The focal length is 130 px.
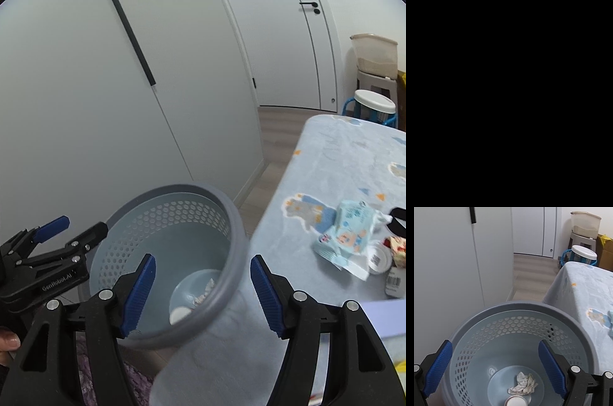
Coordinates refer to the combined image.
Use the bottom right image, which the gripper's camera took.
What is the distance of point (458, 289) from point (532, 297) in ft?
2.591

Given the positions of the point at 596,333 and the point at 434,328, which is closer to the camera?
the point at 596,333

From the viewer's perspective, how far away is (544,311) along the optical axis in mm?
270

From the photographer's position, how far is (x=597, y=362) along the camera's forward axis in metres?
0.165

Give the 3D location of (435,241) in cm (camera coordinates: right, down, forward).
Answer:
(-16.0, -14.0, 21.1)

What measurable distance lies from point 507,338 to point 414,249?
11.65 inches

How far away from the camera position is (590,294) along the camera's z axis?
34.3 centimetres

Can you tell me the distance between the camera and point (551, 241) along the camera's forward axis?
1.572m

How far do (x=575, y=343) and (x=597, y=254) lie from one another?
160.1cm

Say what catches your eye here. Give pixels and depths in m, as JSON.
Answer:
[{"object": "round white lid", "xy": [515, 405], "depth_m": 0.258}, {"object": "crumpled paper", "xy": [523, 384], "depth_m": 0.340}, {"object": "bucket", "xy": [583, 254], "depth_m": 0.945}, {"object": "grey perforated waste basket", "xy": [574, 321], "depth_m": 0.231}]

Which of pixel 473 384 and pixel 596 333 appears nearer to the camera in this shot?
pixel 596 333

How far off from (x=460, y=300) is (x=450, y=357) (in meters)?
0.281

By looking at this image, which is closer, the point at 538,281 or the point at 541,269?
the point at 538,281

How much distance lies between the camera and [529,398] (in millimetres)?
322

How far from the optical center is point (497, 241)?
558 mm

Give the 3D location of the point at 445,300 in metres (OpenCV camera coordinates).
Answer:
(-0.168, -0.016, 0.290)

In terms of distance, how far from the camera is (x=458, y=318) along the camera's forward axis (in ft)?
1.191

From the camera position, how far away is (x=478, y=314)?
251 millimetres
